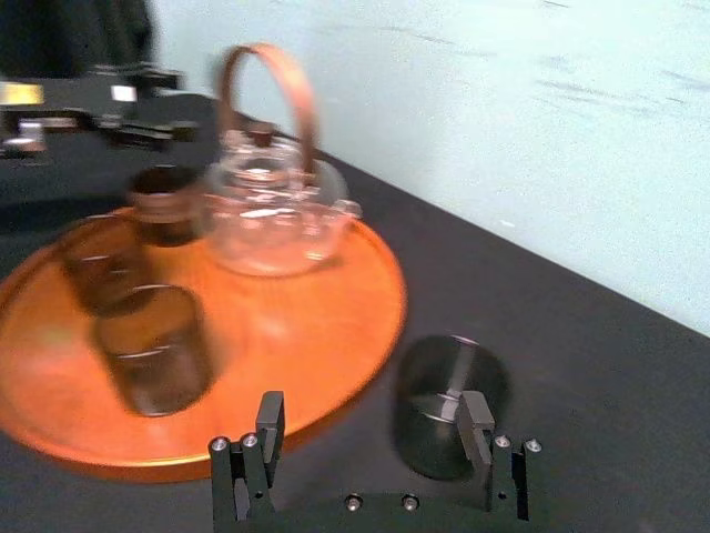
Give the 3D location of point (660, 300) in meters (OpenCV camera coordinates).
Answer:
(0.271, 0.024, 0.387)

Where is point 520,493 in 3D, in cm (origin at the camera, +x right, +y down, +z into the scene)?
(5.4, 7.3, 14.3)

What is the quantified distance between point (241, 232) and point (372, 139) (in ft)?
0.902

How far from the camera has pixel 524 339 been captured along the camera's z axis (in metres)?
0.350

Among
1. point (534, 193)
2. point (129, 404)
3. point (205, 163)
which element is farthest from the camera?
point (205, 163)

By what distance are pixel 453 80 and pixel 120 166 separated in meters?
0.444

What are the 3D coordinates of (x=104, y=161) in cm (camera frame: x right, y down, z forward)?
(-34.8, -15.4, 59.7)

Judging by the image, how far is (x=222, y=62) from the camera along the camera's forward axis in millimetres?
362

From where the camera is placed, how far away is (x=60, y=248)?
1.092ft

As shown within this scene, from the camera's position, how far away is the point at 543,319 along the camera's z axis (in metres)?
0.370

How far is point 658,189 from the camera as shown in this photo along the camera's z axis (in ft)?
1.172

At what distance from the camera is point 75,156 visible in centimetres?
60.7

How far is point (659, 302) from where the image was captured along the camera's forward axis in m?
0.389

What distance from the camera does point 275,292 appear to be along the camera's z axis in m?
0.383

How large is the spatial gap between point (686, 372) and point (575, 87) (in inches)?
9.74

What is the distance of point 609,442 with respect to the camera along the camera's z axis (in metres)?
0.278

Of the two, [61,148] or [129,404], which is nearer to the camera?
[129,404]

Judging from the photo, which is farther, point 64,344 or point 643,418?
point 64,344

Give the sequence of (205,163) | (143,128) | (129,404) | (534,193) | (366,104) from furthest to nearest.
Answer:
(205,163) → (366,104) → (534,193) → (143,128) → (129,404)

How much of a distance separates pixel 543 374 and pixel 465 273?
12.6cm

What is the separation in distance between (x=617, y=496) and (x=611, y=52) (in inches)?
12.75

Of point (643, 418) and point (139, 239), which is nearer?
point (643, 418)

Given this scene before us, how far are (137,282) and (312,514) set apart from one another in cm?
28.8
